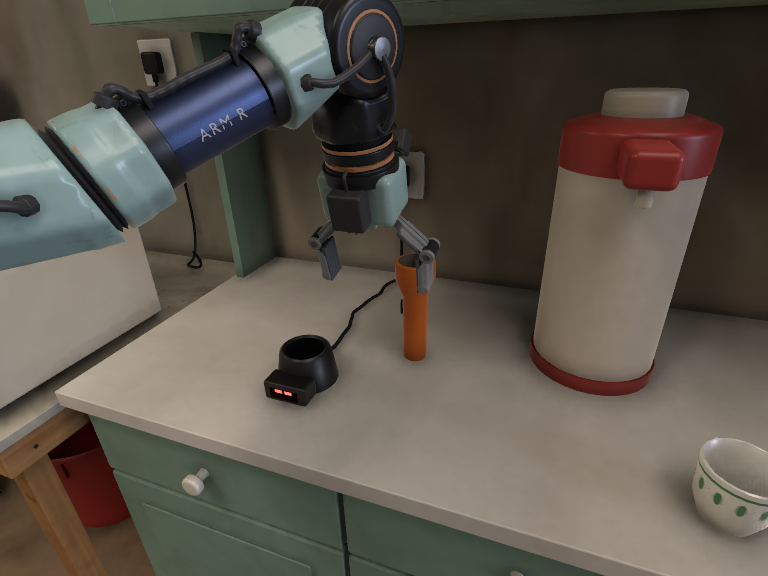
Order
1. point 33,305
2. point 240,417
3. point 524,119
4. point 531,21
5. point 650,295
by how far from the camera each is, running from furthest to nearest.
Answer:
point 524,119, point 531,21, point 33,305, point 240,417, point 650,295

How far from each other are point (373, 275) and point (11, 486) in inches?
45.82

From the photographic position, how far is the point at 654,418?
525 millimetres

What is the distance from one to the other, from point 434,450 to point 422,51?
1.986 ft

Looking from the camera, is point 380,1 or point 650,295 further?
point 650,295

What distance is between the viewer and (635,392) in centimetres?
56.6

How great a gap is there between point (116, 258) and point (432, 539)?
62.4 centimetres

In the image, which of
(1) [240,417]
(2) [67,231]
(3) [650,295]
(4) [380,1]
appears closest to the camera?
(2) [67,231]

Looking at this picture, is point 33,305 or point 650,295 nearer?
point 650,295

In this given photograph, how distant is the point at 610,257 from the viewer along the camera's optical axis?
49.0 centimetres

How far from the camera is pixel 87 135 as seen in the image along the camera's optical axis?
241 millimetres

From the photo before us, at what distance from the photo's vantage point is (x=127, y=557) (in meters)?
1.01

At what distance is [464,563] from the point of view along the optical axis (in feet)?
1.58

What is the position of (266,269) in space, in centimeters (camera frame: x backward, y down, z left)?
(-94.2, -3.9, 24.8)

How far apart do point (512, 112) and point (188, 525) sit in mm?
807

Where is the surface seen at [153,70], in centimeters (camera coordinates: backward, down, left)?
(-87.0, -42.5, 45.0)

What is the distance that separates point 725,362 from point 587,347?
0.778 ft

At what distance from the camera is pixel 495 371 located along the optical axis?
612 millimetres

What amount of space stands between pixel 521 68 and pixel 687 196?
1.133 ft

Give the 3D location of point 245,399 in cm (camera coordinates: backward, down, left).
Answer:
(-57.4, 14.4, 17.8)

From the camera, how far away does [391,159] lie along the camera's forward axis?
0.39 metres

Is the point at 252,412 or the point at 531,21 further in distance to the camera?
the point at 531,21

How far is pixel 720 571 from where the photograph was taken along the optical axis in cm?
36.7
